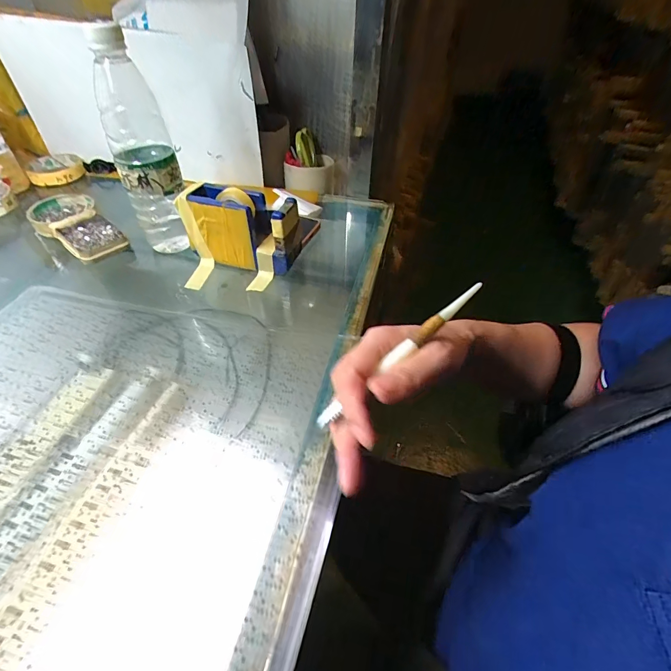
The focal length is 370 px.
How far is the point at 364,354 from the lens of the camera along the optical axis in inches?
9.02

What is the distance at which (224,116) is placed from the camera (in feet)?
1.792

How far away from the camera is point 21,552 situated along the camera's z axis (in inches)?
9.53

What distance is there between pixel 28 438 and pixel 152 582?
0.166 meters

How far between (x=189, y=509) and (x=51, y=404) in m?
0.169

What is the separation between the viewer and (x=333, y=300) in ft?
2.287

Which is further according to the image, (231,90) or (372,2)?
(231,90)

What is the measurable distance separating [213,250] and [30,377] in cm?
22.4

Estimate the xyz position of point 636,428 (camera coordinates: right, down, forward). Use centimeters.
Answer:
(15.9, 4.9, 19.6)

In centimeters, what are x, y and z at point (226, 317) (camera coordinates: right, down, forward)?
(-18.2, -3.0, 62.0)

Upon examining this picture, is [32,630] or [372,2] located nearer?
[32,630]

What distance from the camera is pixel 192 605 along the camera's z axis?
21.8 cm

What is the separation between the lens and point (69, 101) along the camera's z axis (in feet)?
1.978

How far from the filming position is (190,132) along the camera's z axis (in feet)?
1.898

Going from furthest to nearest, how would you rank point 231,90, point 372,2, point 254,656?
point 231,90
point 372,2
point 254,656

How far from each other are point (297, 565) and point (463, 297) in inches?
7.62

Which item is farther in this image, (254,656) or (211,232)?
(211,232)

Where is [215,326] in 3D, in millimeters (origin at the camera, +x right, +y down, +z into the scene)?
(-193, -15, 597)

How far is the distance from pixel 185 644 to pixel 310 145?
664mm

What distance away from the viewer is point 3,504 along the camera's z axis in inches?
10.35

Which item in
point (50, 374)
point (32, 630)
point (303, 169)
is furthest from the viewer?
point (303, 169)

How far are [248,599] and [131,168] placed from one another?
42.6 cm

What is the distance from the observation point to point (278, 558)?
22.4cm
